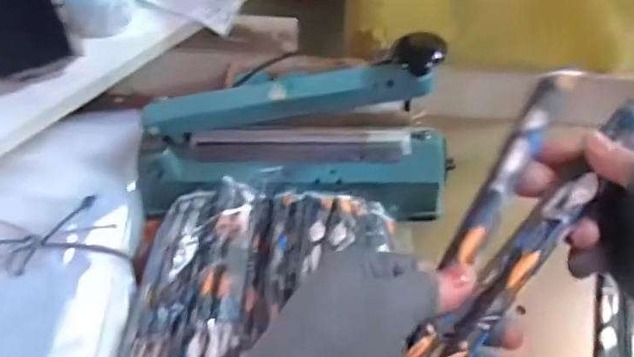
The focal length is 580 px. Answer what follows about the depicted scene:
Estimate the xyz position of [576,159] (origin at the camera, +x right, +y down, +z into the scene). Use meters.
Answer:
(0.143, -0.010, 0.317)

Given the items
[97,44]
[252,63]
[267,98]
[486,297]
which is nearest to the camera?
[486,297]

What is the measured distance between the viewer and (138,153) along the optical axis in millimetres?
554

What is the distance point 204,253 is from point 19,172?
20.9 cm

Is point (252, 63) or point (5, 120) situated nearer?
point (5, 120)

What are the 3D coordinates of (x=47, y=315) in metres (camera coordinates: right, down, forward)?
(-0.227, 0.115, 0.483)

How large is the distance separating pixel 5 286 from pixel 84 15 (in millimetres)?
275

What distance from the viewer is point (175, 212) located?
542 mm

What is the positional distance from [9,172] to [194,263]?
212mm

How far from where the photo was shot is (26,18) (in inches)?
20.86

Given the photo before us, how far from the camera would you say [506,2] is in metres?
0.573

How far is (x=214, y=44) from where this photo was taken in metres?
0.650

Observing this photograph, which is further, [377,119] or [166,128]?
[377,119]

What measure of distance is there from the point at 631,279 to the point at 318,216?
269 mm

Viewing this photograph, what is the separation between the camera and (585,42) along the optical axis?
596mm

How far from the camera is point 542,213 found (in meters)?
0.308

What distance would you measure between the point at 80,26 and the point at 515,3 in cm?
43.7

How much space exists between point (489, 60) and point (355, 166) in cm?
20.9

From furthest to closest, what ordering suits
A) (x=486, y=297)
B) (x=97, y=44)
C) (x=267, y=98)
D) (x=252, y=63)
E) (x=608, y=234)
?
(x=252, y=63), (x=97, y=44), (x=267, y=98), (x=608, y=234), (x=486, y=297)

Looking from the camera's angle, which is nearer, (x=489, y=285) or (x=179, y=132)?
(x=489, y=285)

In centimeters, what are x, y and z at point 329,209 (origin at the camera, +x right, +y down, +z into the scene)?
(1.2, 2.8, 52.9)

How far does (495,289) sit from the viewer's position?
29.0cm

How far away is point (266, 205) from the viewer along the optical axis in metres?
0.555
